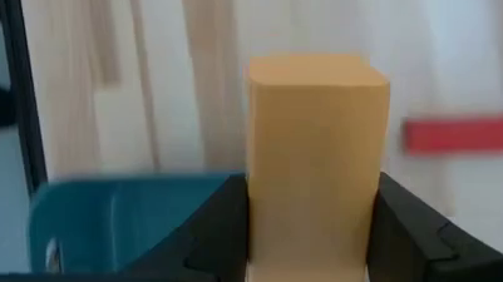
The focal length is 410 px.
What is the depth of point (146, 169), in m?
0.34
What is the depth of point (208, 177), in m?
0.31
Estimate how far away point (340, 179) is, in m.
0.09
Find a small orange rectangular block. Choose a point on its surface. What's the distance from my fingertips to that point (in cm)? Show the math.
Where the fingertips would meet: at (295, 193), depth ≈ 10.9 cm
Small orange rectangular block: at (315, 167), depth ≈ 9.3 cm
Ahead = object depth − fingertip depth = 9.3 − 10.9 = -1.6 cm
Right of the fingertips ≈ 0.3 cm
Down from the fingertips ≈ -0.9 cm
Distance = √(ahead² + right² + down²) = √((-1.6)² + 0.3² + (-0.9)²) = 1.9 cm
